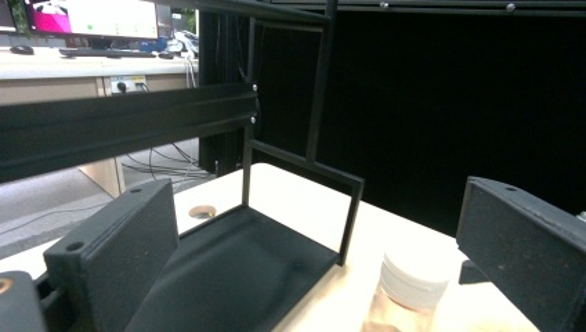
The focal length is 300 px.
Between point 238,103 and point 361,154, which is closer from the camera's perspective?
point 238,103

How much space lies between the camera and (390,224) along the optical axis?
0.54 metres

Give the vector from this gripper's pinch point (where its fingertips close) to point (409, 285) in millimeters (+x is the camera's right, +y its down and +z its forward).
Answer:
(80, 86, 117)

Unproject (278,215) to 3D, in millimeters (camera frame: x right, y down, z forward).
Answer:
(-23, 87, 529)

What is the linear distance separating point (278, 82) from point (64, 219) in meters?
1.20

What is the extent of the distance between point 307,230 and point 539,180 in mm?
723

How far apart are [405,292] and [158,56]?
1.87 m

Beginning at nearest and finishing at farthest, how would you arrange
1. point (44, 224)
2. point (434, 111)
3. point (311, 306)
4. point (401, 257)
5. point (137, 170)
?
point (401, 257) → point (311, 306) → point (434, 111) → point (44, 224) → point (137, 170)

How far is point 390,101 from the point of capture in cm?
102.6

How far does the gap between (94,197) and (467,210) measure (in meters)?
1.90

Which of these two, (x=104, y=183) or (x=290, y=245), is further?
(x=104, y=183)

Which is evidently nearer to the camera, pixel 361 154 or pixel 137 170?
pixel 361 154

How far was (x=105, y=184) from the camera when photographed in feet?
5.34

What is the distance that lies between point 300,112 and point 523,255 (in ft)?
3.81

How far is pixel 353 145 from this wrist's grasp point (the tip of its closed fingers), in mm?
1047

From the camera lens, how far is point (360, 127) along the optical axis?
1.10 metres

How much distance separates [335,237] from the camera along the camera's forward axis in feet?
1.59

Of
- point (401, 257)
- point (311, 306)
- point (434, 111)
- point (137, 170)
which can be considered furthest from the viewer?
point (137, 170)

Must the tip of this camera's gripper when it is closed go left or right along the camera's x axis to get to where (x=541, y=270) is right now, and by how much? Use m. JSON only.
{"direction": "right", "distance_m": 0.047}

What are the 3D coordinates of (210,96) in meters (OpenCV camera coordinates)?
(-0.092, -0.079, 0.342)

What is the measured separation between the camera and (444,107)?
36.49 inches

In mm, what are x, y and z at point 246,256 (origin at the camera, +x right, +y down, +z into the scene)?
(-62, 126, 415)

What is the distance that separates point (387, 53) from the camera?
1012mm

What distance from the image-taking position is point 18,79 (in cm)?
117.9

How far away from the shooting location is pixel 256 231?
18.46 inches

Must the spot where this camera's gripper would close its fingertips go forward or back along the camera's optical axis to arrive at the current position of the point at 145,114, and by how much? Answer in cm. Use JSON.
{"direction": "forward", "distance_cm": 18.7}

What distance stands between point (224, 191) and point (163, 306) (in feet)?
0.92
